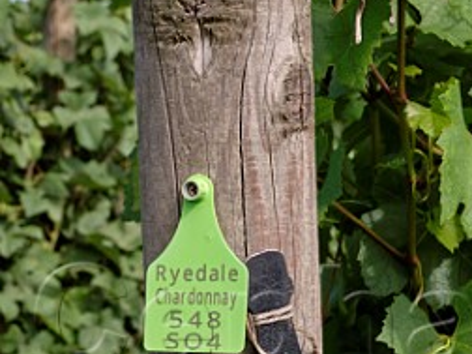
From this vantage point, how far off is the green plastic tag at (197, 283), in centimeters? about 96.5 cm
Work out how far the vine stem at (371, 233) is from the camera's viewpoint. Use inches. about 49.0 in
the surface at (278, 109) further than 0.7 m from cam yes
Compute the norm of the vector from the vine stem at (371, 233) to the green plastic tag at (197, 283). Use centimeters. about 30.3 cm
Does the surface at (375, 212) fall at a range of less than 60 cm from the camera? no
